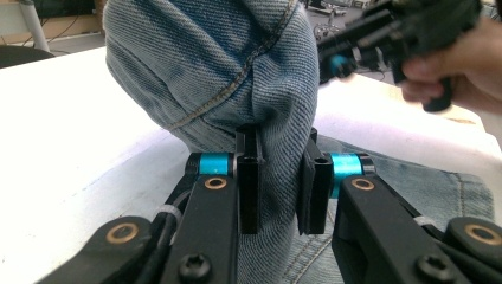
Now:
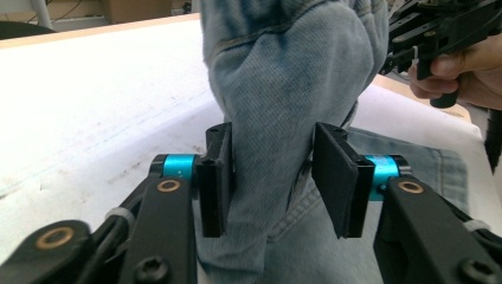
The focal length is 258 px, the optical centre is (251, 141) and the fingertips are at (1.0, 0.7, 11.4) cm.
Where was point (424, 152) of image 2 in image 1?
[440, 175]
